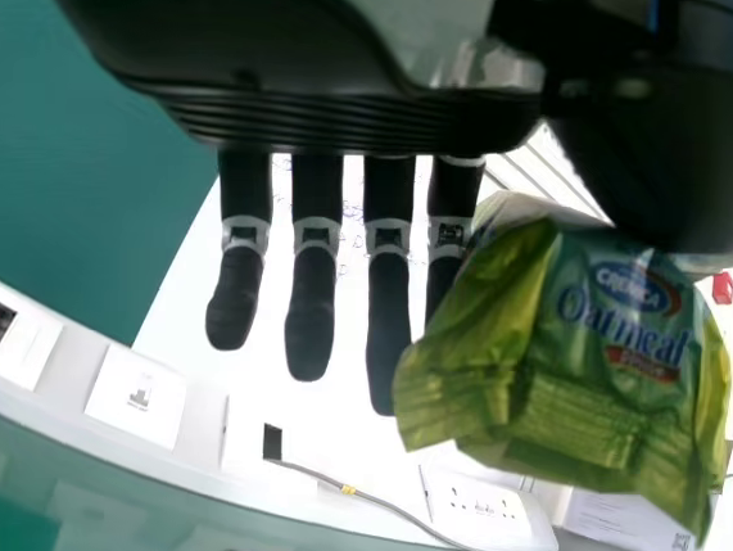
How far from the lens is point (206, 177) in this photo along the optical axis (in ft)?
1.659

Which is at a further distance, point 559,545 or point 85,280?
point 559,545

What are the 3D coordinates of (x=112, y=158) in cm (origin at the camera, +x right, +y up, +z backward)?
(-25.1, 11.4, -44.8)

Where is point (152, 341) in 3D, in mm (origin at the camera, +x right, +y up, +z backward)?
(-209, -65, -461)

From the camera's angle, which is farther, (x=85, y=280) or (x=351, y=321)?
(x=351, y=321)

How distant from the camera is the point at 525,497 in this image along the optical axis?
2.326 ft

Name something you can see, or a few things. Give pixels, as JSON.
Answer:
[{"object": "green-yellow packet", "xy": [584, 357]}]

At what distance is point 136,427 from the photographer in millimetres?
380

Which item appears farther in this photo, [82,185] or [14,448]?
[82,185]

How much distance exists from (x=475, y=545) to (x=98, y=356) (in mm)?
466

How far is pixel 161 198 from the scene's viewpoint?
1.566 ft

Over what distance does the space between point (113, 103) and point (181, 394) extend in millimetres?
297

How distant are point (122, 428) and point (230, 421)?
0.358 ft

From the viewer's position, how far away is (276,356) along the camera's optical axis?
531 mm

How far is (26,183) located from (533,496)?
798mm

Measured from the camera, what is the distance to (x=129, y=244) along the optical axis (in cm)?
45.4

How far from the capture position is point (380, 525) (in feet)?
1.588

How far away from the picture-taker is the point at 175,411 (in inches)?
16.43
